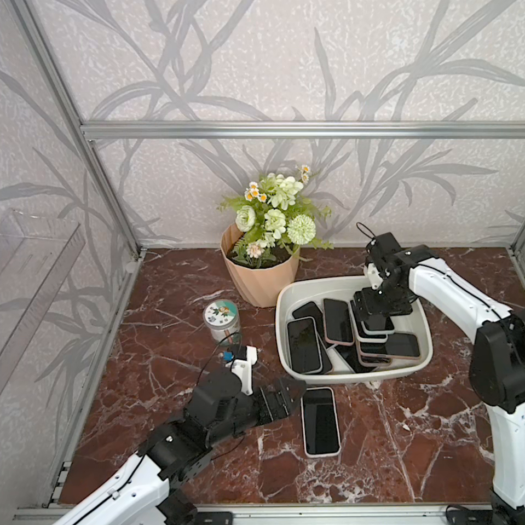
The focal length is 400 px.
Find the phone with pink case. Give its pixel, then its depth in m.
(326, 442), 0.840 m
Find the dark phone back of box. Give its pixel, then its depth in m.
(310, 309), 1.075 m
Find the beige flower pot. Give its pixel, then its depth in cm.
(255, 287), 99.1 cm
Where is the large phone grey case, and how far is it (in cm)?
(304, 355), 97.4 cm
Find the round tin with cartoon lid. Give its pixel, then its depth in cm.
(221, 317), 96.5 cm
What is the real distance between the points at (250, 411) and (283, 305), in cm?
36.4
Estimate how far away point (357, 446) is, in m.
0.85
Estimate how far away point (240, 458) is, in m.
0.84
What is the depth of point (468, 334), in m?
0.61
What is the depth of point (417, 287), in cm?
70.2
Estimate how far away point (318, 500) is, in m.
0.79
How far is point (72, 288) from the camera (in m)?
0.97
